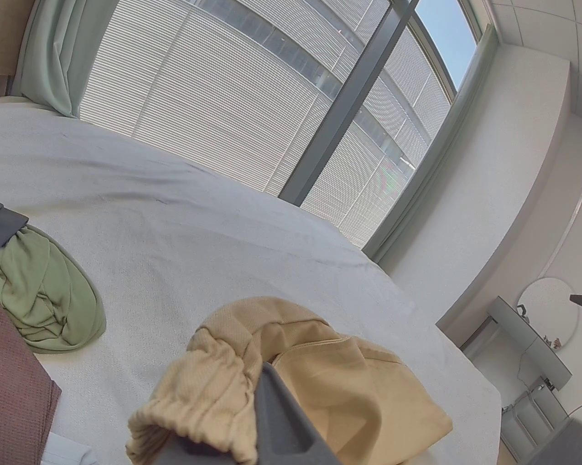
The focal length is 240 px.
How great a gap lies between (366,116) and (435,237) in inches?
44.08

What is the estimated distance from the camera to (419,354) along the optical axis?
1.921 ft

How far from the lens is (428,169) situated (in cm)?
186.2

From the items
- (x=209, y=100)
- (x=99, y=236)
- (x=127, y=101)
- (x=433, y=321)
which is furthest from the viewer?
(x=433, y=321)

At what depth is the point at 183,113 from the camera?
38.98 inches

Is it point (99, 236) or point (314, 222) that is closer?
point (99, 236)

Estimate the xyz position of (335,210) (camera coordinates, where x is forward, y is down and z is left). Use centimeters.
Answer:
(177.6, -16.3, -33.2)

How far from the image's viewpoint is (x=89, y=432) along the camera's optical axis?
96 mm

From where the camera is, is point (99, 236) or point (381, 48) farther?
point (381, 48)

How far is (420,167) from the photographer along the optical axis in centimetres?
187.6

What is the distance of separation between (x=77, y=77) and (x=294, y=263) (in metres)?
1.070

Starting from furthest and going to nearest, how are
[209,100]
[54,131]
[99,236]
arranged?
[209,100] → [54,131] → [99,236]

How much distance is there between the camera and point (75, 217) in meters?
0.260

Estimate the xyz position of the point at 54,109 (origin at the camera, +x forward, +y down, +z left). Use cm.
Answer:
(54.2, -49.2, 85.8)

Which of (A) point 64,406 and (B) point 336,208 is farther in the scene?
(B) point 336,208

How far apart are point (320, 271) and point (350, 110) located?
111.2cm

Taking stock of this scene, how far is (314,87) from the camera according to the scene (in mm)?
1303

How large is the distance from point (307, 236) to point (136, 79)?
1.020 metres

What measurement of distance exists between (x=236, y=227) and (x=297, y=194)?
94.3 centimetres

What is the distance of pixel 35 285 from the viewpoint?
0.125m

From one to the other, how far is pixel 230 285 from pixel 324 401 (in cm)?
27.4

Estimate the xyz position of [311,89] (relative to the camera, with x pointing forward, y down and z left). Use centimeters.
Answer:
(130.2, -84.5, -14.8)

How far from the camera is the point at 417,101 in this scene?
1.662m
